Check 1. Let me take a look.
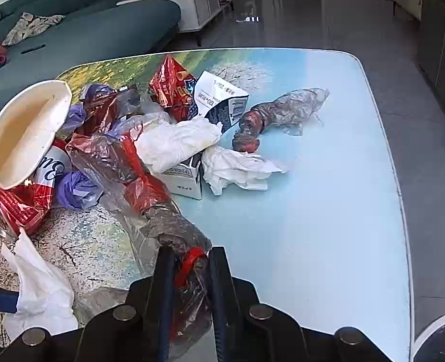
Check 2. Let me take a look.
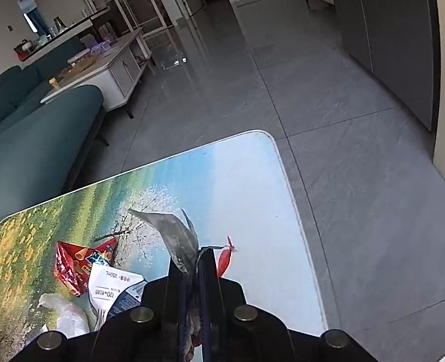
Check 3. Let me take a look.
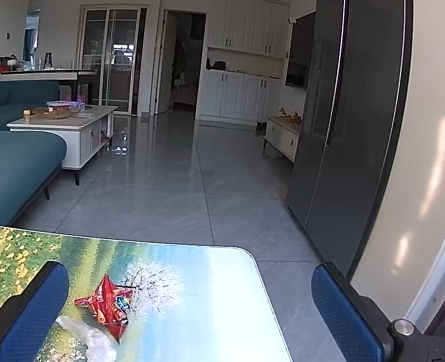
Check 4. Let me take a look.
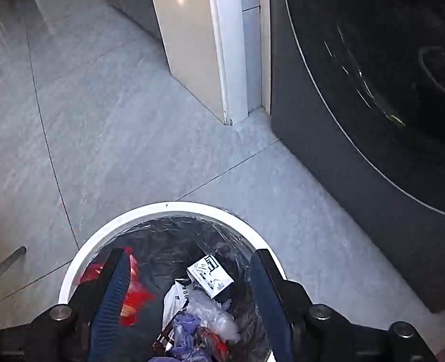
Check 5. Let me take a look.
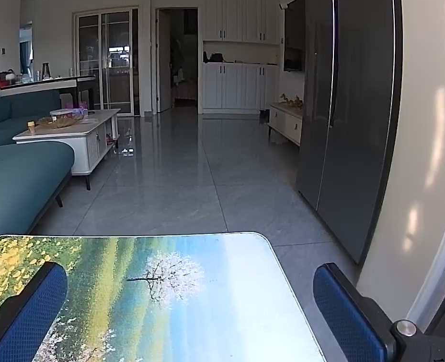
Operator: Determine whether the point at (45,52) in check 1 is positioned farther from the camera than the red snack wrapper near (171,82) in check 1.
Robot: yes
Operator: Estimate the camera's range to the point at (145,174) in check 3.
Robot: 222.9 cm
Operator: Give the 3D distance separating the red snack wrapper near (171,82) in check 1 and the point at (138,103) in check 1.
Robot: 4.5 cm
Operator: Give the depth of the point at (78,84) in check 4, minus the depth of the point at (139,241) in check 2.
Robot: 64.6 cm
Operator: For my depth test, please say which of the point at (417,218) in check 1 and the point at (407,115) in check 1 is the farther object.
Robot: the point at (407,115) in check 1
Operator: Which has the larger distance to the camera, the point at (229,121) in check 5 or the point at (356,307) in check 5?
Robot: the point at (229,121) in check 5
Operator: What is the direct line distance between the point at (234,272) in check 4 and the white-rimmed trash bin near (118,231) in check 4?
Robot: 16.5 cm
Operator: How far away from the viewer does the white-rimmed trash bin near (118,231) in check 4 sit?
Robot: 34.6 cm
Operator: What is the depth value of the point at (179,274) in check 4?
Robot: 47.1 cm
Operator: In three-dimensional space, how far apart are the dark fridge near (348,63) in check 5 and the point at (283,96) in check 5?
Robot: 243.8 cm
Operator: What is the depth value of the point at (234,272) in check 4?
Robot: 39.2 cm
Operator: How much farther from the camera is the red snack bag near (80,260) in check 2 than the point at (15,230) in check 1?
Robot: 8.5 cm
